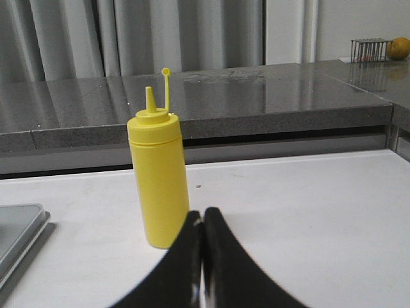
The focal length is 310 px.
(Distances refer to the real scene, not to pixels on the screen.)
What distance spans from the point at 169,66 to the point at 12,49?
54.5 centimetres

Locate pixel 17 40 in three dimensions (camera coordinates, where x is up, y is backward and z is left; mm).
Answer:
(363, -1093, 639)

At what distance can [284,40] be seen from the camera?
43.15 inches

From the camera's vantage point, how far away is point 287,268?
356 mm

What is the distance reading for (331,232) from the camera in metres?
0.408

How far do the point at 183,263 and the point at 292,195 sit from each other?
444mm

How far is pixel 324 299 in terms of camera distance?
31.5 cm

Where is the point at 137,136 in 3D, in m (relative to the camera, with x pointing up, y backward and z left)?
(0.011, -0.346, 0.072)

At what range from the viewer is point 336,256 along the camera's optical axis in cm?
36.8

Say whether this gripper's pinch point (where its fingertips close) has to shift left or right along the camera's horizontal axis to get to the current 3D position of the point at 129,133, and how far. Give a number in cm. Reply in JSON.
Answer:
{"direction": "left", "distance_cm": 8.7}

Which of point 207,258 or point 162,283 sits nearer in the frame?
point 162,283

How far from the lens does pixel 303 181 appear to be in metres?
0.531

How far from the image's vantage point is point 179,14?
3.495 feet

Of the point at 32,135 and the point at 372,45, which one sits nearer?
the point at 32,135

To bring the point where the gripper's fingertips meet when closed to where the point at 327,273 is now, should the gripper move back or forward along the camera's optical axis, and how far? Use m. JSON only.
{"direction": "forward", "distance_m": 0.230}

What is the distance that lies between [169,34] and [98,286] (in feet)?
3.046

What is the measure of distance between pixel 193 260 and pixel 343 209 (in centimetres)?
42.7

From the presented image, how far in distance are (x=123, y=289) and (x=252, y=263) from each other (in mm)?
312

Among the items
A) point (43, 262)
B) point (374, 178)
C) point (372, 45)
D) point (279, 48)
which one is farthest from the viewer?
point (279, 48)

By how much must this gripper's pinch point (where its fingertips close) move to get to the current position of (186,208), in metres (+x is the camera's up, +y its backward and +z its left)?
(-0.044, -0.272, 0.024)

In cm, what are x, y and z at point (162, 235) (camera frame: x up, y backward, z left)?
(-10.9, -38.8, 4.9)

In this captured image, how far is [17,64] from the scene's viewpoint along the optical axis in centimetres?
113.0

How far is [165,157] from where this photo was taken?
1.139ft

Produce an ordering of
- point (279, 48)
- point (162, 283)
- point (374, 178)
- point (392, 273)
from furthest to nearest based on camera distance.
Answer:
point (279, 48), point (374, 178), point (392, 273), point (162, 283)

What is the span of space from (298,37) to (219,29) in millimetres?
273

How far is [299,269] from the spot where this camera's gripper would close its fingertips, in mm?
280
